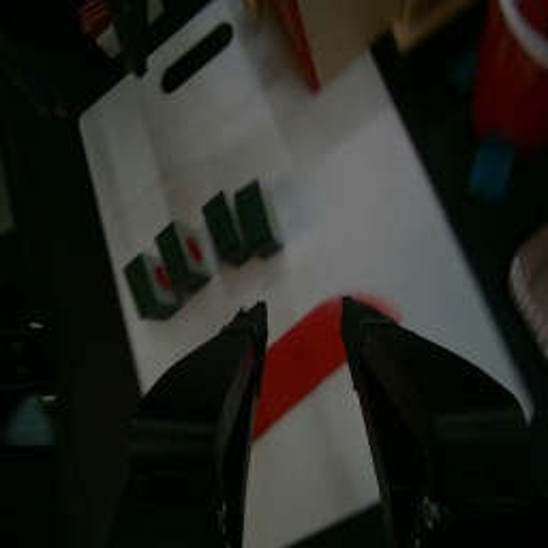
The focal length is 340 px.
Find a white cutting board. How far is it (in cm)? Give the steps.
Location: (349, 189)
Opposite edges: (126, 320), (427, 181)
Span in the image = √((427 - 126)² + (320 - 181)²) = 332 px
Physical span ≈ 27.6 cm
Distance from the camera = focal length · physical span / span in the image = 340 · 27.6 / 332 = 28.3 cm
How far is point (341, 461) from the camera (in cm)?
25.0
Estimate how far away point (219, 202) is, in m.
0.266
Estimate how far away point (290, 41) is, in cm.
28.8
